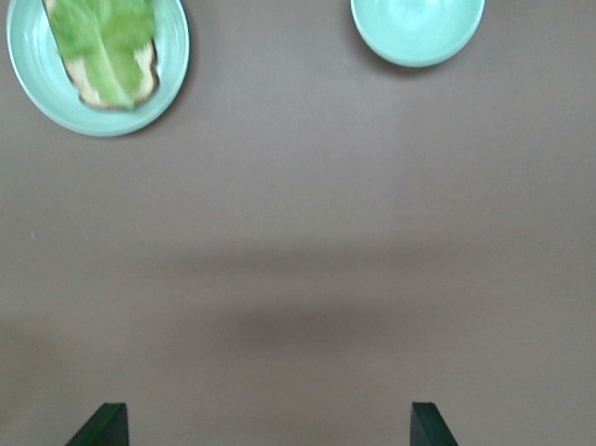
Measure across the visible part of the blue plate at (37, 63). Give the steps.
True span ≈ 19.8 cm
Edge pixels: (6, 37), (188, 37)
Span in the image = 188 − 6 = 182 px
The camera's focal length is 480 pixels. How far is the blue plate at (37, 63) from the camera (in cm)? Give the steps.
Depth = focal length × true span / span in the image = 480 × 19.8 / 182 = 52.2 cm
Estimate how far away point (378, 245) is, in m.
0.57
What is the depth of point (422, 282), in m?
0.58
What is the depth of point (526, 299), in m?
0.58
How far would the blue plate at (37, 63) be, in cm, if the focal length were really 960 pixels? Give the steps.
Depth = focal length × true span / span in the image = 960 × 19.8 / 182 = 104.4 cm
